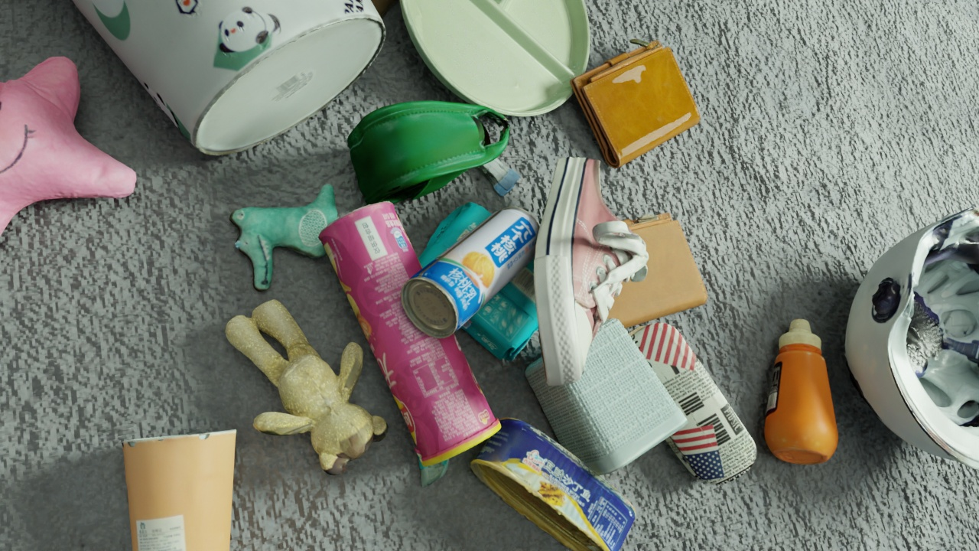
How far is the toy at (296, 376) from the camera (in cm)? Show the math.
Edge pixels: (276, 300), (334, 475)
True size parallel to the image plane ~ 15.0 cm
Size in pixels = sqrt((334 - 276)**2 + (475 - 300)**2) = 184 px
Focal length ~ 700 px
Depth = focal length * true size / size in pixels = 700 * 15.0 / 184 = 57.1 cm
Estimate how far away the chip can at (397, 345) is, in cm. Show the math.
Edge pixels: (350, 212), (467, 450)
True size parallel to the image plane ~ 22.0 cm
Size in pixels = sqrt((467 - 350)**2 + (450 - 212)**2) = 265 px
Depth = focal length * true size / size in pixels = 700 * 22.0 / 265 = 58.1 cm
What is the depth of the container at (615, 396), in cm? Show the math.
Edge pixels: (539, 358), (614, 471)
True size parallel to the image plane ~ 12.1 cm
Size in pixels = sqrt((614 - 539)**2 + (471 - 358)**2) = 136 px
Depth = focal length * true size / size in pixels = 700 * 12.1 / 136 = 62.3 cm
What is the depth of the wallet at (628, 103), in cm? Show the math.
Edge pixels: (589, 124), (685, 80)
True size parallel to the image plane ~ 11.4 cm
Size in pixels = sqrt((685 - 589)**2 + (124 - 80)**2) = 106 px
Depth = focal length * true size / size in pixels = 700 * 11.4 / 106 = 75.3 cm
